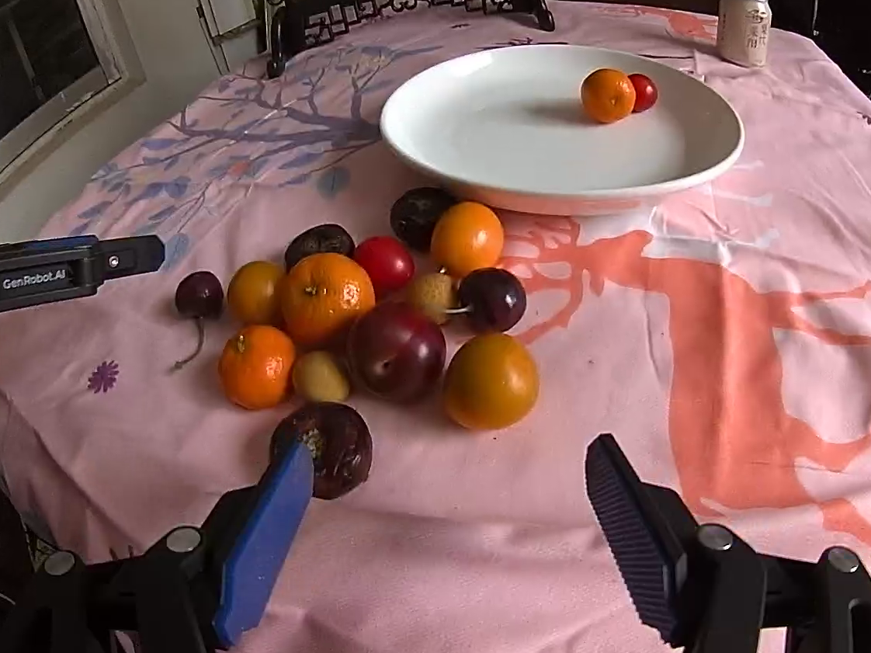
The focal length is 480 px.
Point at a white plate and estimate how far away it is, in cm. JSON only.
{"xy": [495, 123], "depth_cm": 34.1}
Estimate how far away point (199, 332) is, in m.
0.24
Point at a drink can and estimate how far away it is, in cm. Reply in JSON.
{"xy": [745, 15], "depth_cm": 37.3}
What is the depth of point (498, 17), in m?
0.58
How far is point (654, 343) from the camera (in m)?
0.20
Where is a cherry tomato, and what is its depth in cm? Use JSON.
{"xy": [383, 257], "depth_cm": 22.7}
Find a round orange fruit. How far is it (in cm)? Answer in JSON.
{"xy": [327, 292], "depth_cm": 20.3}
